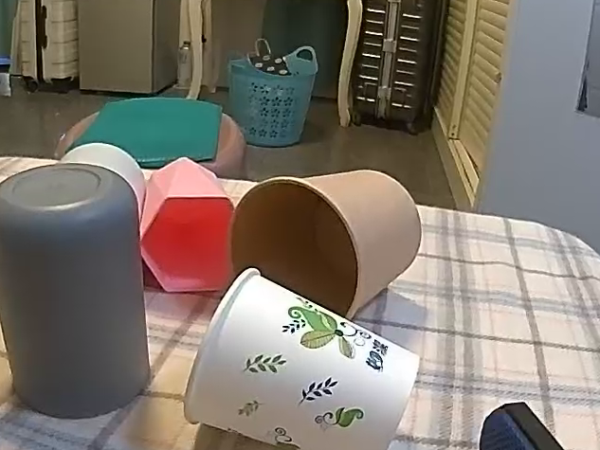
the grey cup at <59, 225> is the destination; in depth from the camera, the brown paper cup at <290, 225> goes closer
the white cup at <285, 371> is the destination; in depth from the camera, the brown paper cup at <290, 225> goes closer
To be horizontally centred in the photo, the grey cup at <59, 225> would need to move right.
Relative to the brown paper cup at <290, 225>, the grey cup at <59, 225> is on the left in the image.
For the grey cup at <59, 225> to get to the white cup at <285, 371>, it must be dragged across the image to the right.
Looking at the image, the brown paper cup at <290, 225> is positioned relative to the white cup at <285, 371> in this vertical direction: up.
